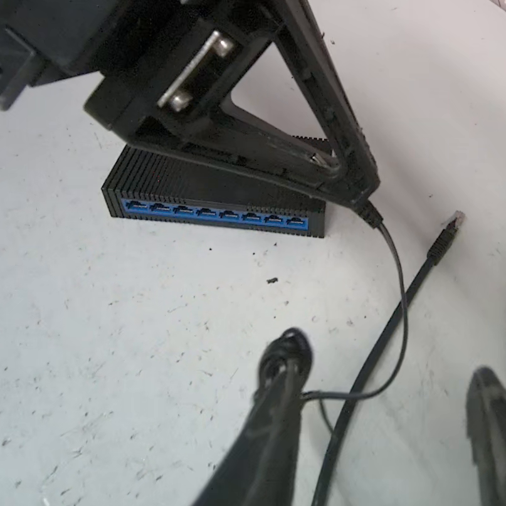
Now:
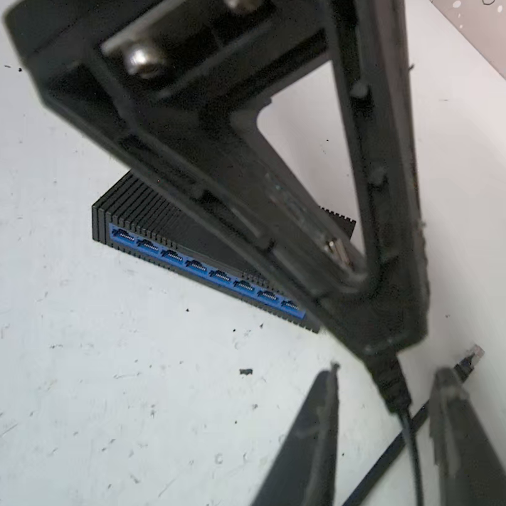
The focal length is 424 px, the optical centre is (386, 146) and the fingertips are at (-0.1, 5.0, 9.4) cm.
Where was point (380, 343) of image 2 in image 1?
[358, 196]
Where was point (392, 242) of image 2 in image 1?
[348, 144]
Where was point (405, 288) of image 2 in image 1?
[361, 164]
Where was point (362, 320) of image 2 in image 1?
[345, 189]
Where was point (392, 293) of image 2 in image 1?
[356, 169]
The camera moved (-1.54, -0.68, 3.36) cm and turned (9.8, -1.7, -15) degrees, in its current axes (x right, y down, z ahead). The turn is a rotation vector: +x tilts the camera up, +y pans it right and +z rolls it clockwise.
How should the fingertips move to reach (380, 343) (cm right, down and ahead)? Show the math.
Match in image 1: (358, 196)
Lens distortion: small, but non-square pixels can throw off triangulation
Estimated depth ≈ 8.2 cm
Right of the camera ≈ -0.1 cm
Down from the camera ≈ 3.6 cm
From the fingertips = (right, down, depth) - fingertips = (-0.1, 3.6, 8.2) - (-0.1, 5.0, 9.4) = (0.0, -1.4, -1.2) cm
Between the fingers? no
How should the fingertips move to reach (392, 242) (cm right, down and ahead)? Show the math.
Match in image 1: (348, 144)
Lens distortion: small, but non-square pixels can throw off triangulation
Estimated depth ≈ 8.0 cm
Right of the camera = (x - centre x) * depth / focal length = (392 - 386) * 8.0 / 424 = 0.1 cm
Down from the camera = (y - centre y) * depth / focal length = (242 - 146) * 8.0 / 424 = 1.8 cm
From the fingertips = (right, down, depth) - fingertips = (0.1, 1.8, 8.0) - (-0.1, 5.0, 9.4) = (0.2, -3.2, -1.4) cm
Between the fingers? no
